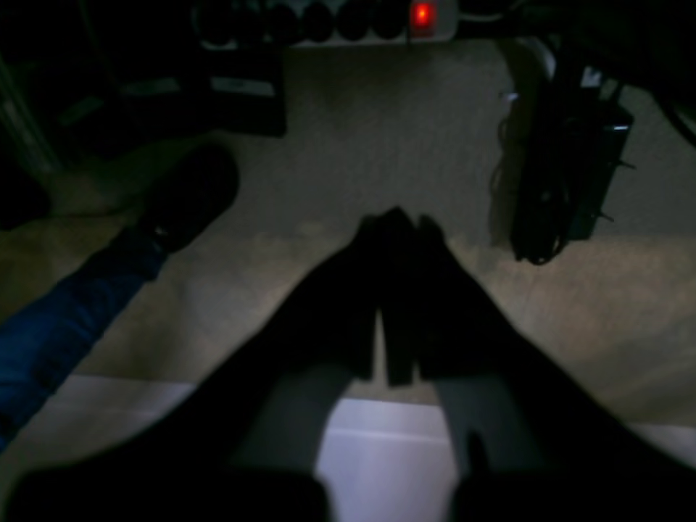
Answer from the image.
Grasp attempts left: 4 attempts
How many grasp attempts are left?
There are 4 grasp attempts left.
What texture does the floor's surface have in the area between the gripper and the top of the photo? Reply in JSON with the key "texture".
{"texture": "speckled"}
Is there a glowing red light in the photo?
Yes, a small red light is glowing near the top.
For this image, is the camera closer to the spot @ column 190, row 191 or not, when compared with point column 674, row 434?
yes
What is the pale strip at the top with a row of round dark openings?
A power strip
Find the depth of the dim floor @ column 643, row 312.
77.0 centimeters
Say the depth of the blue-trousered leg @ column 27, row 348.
50.6 centimeters
